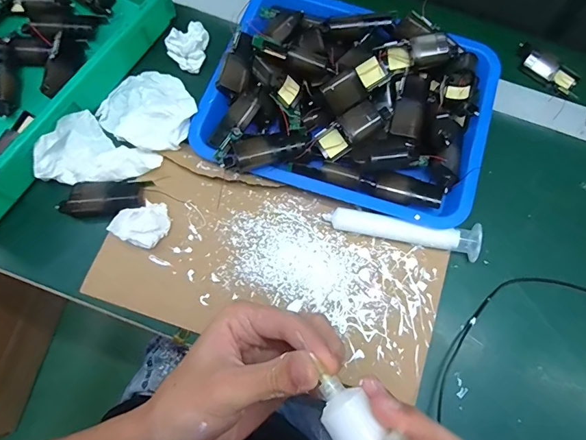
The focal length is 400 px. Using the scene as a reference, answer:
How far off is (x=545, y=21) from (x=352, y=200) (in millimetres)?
783

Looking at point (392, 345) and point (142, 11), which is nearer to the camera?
point (392, 345)

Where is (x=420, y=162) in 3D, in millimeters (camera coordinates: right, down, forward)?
(148, -66, 447)

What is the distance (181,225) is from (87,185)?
0.12m

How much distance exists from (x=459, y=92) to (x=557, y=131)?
0.17 metres

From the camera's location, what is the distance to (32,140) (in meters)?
0.45

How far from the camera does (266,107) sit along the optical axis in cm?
47.9

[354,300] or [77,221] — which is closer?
[354,300]

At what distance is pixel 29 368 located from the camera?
1109 mm

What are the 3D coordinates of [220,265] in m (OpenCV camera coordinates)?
(-0.079, 0.051, 0.451)

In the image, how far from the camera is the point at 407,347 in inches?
16.32

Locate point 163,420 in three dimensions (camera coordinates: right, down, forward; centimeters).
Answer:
(-7.0, 11.0, 22.7)

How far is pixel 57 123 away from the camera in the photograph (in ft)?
1.52

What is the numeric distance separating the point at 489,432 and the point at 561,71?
1.536ft

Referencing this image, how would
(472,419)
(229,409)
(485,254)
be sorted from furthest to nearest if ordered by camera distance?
(485,254), (472,419), (229,409)

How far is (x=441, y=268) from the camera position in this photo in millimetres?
438

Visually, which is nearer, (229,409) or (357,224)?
(229,409)

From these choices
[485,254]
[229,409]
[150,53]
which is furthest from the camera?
[150,53]

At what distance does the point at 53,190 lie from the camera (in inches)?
19.45

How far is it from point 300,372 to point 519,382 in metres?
0.32

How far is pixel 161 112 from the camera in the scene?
473 mm

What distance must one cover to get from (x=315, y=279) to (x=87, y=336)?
971 mm

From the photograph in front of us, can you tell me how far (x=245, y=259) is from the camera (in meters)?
0.45
